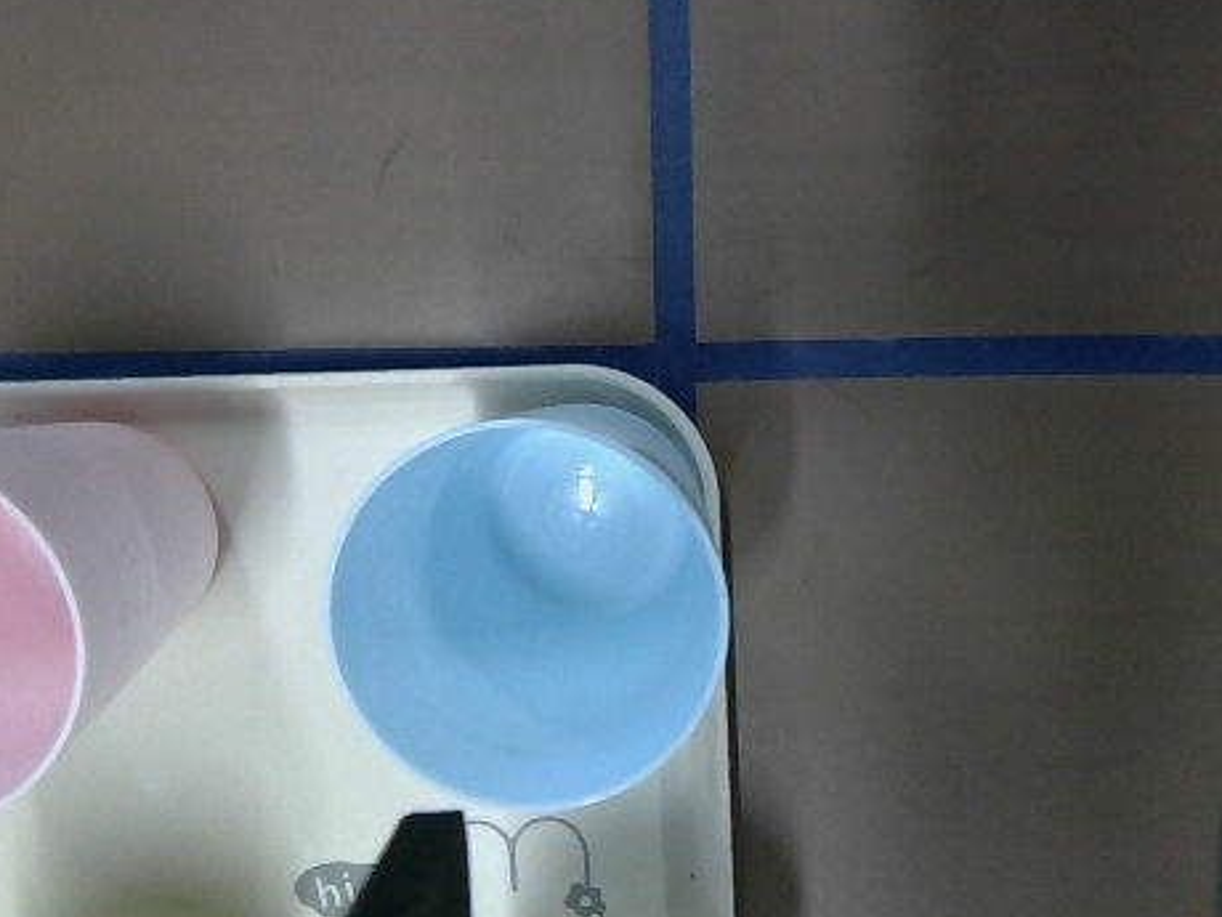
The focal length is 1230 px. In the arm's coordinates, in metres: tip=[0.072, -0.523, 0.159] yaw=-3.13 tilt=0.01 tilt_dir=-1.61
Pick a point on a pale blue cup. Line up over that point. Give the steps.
Pale blue cup: at (527, 586)
Spot straight below the gripper: (814, 550)
Offset right in the image ≈ -0.073 m
Offset up in the image ≈ -0.007 m
Image right, in the arm's axes = (cos(yaw), sin(yaw)) = (cos(-3.13), sin(-3.13)) = (-1.000, -0.012)
Image up, in the arm's axes = (-sin(yaw), cos(yaw)) = (0.012, -1.000)
Move = offset right × image right + offset up × image up = -0.073 × (-1.000, -0.012) + (-0.007) × (0.012, -1.000) = (0.073, 0.008) m
Target = tip + move = (0.072, -0.523) + (0.073, 0.008) = (0.145, -0.515) m
Length of the move = √(0.073² + 0.008²) = 0.073 m
Lined up already (within 0.02 m)? 0.073 ≥ 0.02, so no
